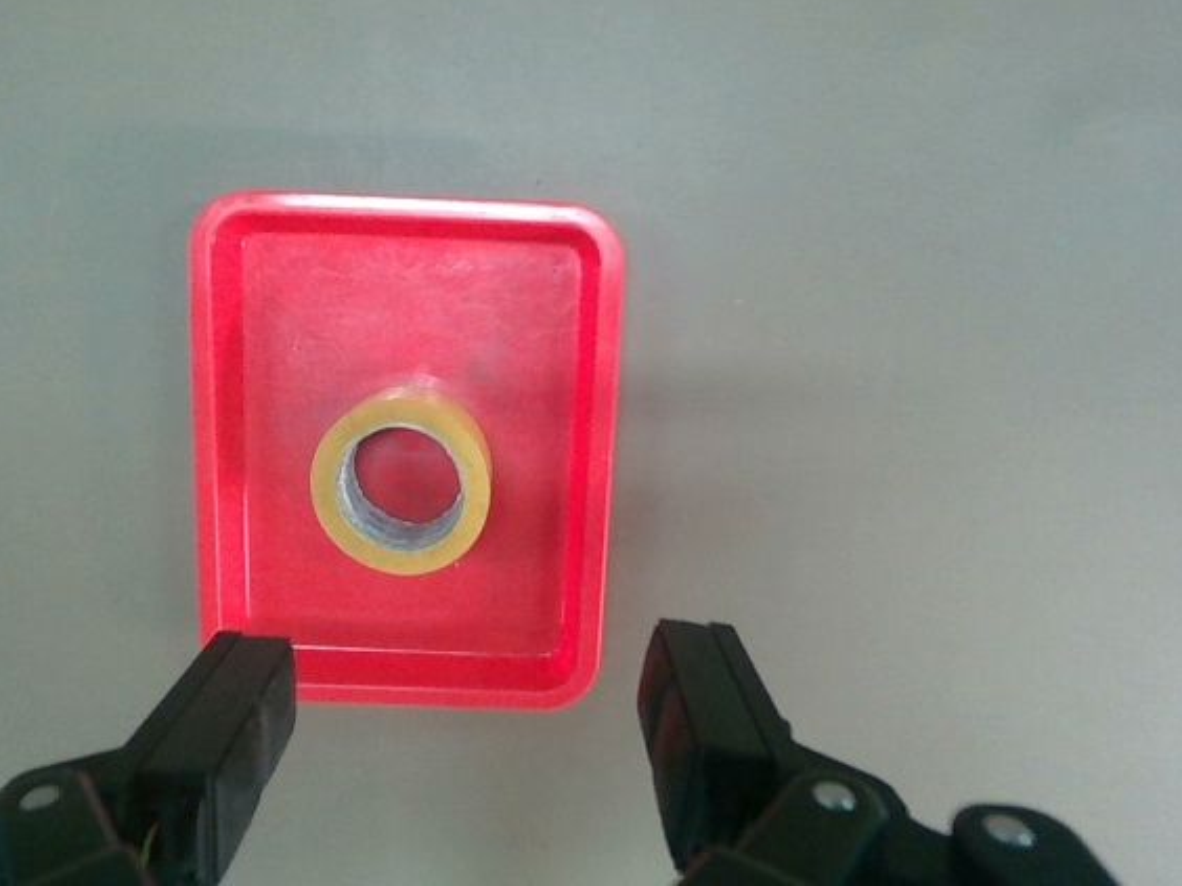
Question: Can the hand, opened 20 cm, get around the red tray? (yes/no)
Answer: No

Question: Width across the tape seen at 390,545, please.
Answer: The tape seen at 390,545: about 10.9 cm.

